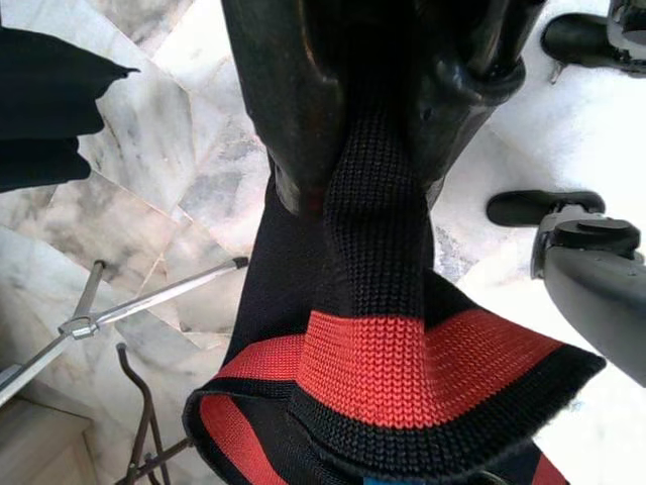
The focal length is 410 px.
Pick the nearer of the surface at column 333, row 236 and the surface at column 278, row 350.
the surface at column 333, row 236

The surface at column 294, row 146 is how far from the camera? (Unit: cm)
around 6.4 cm

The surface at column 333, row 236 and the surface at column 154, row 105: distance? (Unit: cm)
around 90.3 cm

